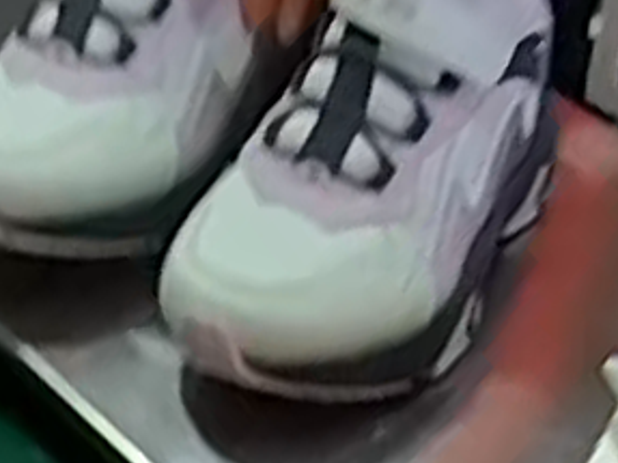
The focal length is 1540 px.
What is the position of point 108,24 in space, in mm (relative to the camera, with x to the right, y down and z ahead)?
(-75, -77, 576)

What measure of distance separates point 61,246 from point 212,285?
0.265 ft

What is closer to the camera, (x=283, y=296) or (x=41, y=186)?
(x=283, y=296)

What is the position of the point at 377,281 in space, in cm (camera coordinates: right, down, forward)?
(2.3, 1.6, 51.2)

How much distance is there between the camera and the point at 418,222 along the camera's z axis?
54.0 centimetres

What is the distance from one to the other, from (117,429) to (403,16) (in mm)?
169

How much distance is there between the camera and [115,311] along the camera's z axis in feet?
1.864

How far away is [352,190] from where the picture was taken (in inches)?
20.72

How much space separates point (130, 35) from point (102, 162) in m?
0.053

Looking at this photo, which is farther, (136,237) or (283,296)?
(136,237)

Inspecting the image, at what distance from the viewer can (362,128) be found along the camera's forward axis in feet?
1.726

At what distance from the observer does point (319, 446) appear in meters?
0.513

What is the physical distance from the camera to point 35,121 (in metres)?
0.554

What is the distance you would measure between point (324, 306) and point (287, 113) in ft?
0.255

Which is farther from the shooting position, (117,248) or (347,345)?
(117,248)

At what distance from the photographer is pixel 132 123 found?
1.851 ft

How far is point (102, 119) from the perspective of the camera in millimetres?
558

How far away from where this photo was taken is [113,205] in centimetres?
55.7

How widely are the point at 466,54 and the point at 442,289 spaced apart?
0.270 feet

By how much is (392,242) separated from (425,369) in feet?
0.169

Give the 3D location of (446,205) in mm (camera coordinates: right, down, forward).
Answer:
(49, -9, 545)
